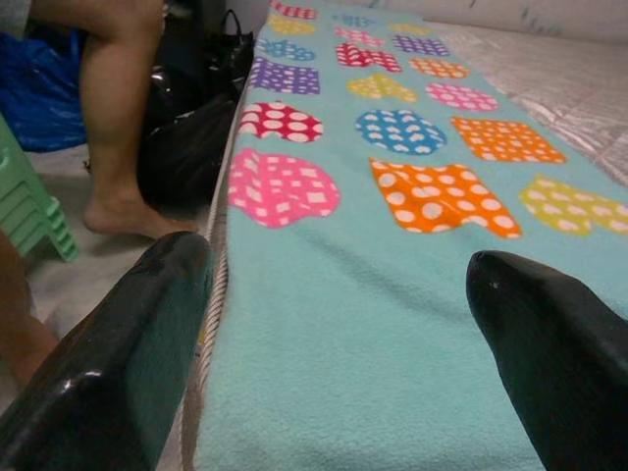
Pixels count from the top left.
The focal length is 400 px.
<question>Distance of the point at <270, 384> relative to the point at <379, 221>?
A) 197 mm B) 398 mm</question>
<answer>A</answer>
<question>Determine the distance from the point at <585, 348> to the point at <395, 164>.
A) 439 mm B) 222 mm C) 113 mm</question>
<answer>A</answer>
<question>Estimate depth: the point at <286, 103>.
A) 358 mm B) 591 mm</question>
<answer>B</answer>
